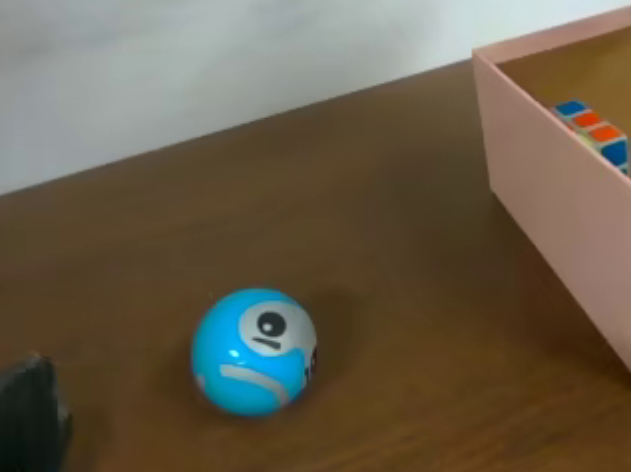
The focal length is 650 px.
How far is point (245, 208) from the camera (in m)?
0.49
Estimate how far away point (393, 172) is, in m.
0.49
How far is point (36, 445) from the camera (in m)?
0.09
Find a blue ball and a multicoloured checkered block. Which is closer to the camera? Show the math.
Blue ball: pixel (253, 335), depth ≈ 28.8 cm
Multicoloured checkered block: pixel (612, 138), depth ≈ 36.5 cm
Depths: 28.8 < 36.5
Closer to the camera: blue ball
